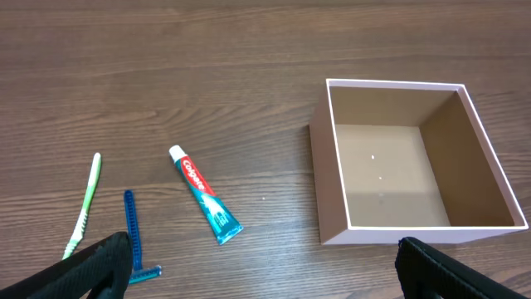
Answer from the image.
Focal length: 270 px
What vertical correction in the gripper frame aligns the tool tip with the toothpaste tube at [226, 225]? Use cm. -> down: 15.8 cm
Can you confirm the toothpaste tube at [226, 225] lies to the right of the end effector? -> no
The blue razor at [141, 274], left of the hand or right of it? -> left
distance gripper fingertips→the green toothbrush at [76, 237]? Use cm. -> 33.0 cm
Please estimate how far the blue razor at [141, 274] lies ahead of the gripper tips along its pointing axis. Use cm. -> 14.3 cm
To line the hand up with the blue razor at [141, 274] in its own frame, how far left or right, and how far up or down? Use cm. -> left: 14.4 cm / down: 19.2 cm
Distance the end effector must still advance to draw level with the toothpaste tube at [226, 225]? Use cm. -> 18.8 cm
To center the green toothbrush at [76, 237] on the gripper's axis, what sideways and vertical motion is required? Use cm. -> left: 22.9 cm / down: 16.4 cm
